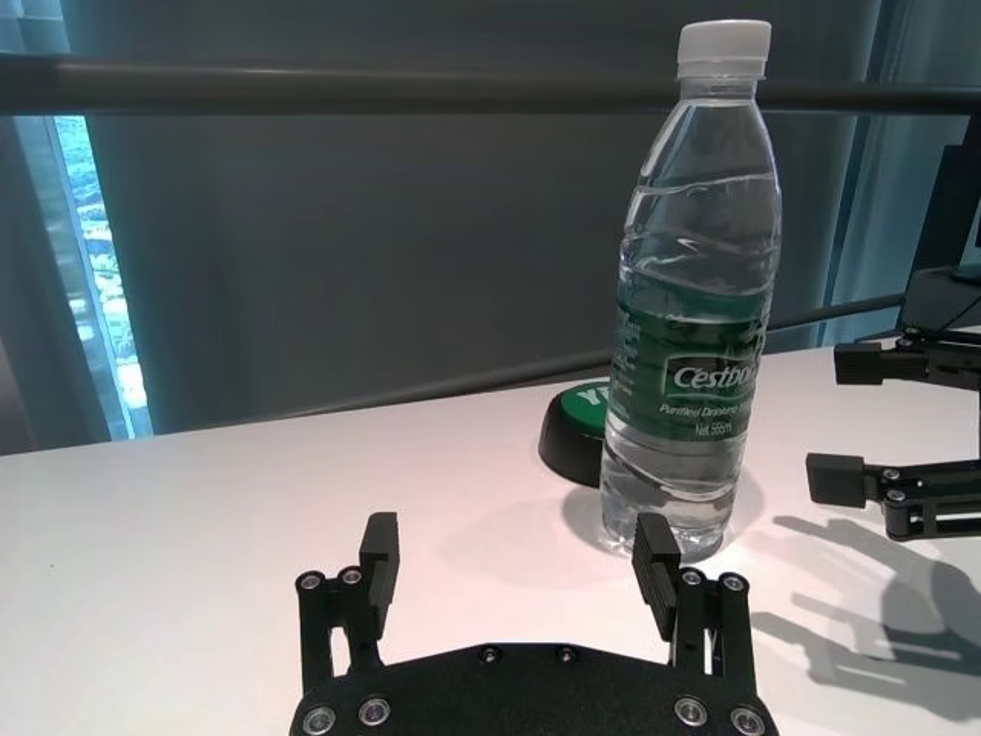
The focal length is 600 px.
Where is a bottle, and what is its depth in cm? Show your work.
Position in the image: (693, 307)
Opposite edges: (618, 274), (771, 300)
Apparent size = √((771 - 618)² + (300 - 274)²) = 155 px
Real size ≈ 6.1 cm
Depth = focal length · real size / apparent size = 600 · 6.1 / 155 = 23.6 cm
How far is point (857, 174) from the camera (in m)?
1.14
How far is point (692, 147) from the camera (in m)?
0.22
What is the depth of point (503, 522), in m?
0.31
